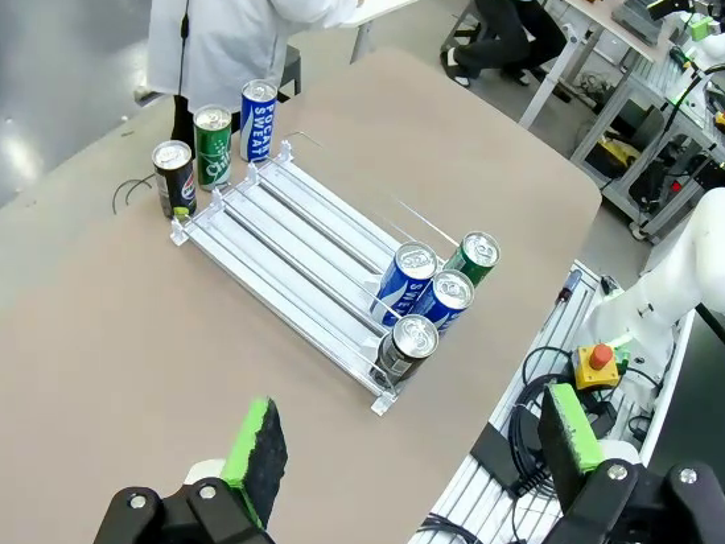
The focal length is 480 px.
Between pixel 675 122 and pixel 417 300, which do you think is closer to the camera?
pixel 417 300

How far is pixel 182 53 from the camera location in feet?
2.90

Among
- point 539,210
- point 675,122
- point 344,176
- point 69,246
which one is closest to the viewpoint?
point 344,176

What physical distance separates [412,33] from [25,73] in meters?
2.29

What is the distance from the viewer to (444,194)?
0.81 metres

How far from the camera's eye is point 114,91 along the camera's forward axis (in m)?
1.98

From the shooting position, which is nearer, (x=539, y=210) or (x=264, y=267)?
(x=264, y=267)

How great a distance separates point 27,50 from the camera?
2029 millimetres

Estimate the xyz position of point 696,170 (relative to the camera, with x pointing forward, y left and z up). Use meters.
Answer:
(1.844, -1.582, 0.480)

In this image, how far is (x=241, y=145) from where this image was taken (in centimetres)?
73.1

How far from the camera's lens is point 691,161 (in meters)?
2.06

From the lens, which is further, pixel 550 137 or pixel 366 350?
pixel 550 137

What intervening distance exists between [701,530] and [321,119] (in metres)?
0.85

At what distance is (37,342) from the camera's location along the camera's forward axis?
1.712ft

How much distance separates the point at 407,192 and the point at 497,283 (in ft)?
0.70

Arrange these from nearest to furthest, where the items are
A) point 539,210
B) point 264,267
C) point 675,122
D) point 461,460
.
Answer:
point 461,460 → point 264,267 → point 539,210 → point 675,122

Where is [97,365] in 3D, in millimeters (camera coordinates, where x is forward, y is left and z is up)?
(532, 335, -117)

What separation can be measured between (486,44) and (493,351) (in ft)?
7.00

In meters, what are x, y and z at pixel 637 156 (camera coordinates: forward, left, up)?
(2.226, -1.474, 0.623)

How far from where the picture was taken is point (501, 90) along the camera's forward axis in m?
2.62

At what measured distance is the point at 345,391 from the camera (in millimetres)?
596

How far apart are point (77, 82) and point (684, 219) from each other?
10.136 ft

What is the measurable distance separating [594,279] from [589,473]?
3.345 feet
